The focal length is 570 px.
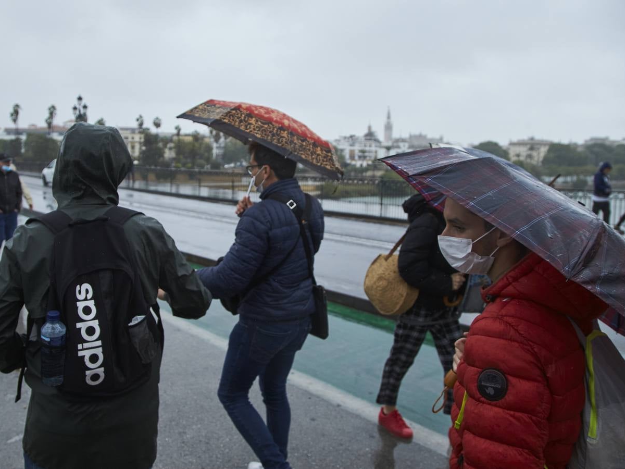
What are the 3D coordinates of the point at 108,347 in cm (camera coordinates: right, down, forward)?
(-68, 38, 191)

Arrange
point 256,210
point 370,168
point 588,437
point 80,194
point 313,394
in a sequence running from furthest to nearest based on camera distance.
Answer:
point 370,168, point 313,394, point 256,210, point 80,194, point 588,437

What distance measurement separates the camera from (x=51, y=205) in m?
19.7

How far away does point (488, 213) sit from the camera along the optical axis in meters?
1.68

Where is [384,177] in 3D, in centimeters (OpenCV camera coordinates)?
(259, -205, 2063)

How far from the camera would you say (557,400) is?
1.63 metres

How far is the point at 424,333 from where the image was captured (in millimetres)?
3786

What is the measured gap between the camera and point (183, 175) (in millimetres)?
30222

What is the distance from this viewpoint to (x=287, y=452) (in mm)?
3560

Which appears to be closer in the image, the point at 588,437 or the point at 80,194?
the point at 588,437

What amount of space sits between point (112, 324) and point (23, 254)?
368 millimetres

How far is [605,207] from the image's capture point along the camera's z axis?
50.6 ft

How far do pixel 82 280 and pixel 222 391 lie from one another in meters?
1.44

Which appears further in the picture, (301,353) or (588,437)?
(301,353)

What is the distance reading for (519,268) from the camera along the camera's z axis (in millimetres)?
1755

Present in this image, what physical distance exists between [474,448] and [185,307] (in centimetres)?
122

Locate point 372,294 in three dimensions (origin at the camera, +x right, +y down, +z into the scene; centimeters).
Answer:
(38, 38, 365)

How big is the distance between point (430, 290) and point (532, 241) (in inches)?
76.3

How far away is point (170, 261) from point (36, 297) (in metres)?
0.49

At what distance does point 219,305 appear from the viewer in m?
7.43

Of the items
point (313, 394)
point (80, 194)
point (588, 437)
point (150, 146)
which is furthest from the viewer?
point (150, 146)

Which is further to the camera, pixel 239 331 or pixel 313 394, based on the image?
pixel 313 394

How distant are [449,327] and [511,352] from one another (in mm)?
2180
